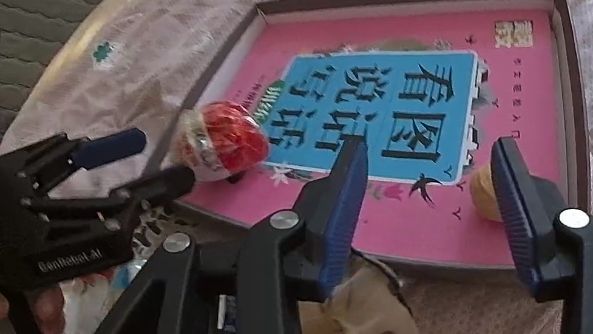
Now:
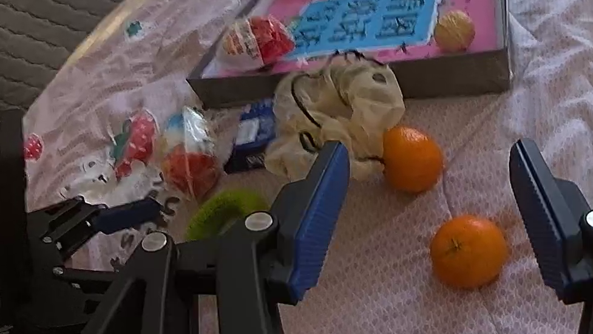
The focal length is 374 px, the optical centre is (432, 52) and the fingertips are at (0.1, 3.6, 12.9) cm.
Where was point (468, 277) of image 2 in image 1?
out of view
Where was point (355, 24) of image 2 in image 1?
[353, 119]
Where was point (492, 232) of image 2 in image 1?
out of view
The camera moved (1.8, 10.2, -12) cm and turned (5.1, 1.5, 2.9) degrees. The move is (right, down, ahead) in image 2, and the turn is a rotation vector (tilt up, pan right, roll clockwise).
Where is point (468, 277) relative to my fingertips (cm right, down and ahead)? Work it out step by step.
Match in image 1: out of view, so can't triangulate
Estimated depth ≈ 15.7 cm
Right of the camera ≈ 1.7 cm
Down from the camera ≈ 10.9 cm
From the fingertips = (right, down, depth) - fingertips = (1.7, 10.9, 15.7) - (0.1, 3.6, 12.9) = (1.6, 7.3, 2.8) cm
Between the fingers? no
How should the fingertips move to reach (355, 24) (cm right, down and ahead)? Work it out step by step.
Match in image 1: (353, 119)
Lens distortion: small
Corrected for the turn = (353, 119) rotated by (-5.1, -1.5, -2.9) degrees = (345, 159)
Disparity in y = 159 - 24 = 135 px
Pixels from centre = 159 - 52 = 107 px
Depth = (focal length × move down - pixels from centre × move ahead) / disparity = (374 × 10.2 - 107 × (-12)) / 135 = (3814.8 - (-1284)) / 135 = 5098.8 / 135 = 37.8 cm
Right of the camera = (x - centre x) × depth / focal length = (355 - 432) × 37.8 / 374 = -7.8 cm
Down from the camera = (y - centre y) × depth / focal length = (24 - 52) × 37.8 / 374 = -2.8 cm
From the fingertips = (right, down, depth) - fingertips = (-7.8, -2.8, 37.8) - (0.1, 3.6, 12.9) = (-7.9, -6.4, 24.9) cm
Between the fingers? no
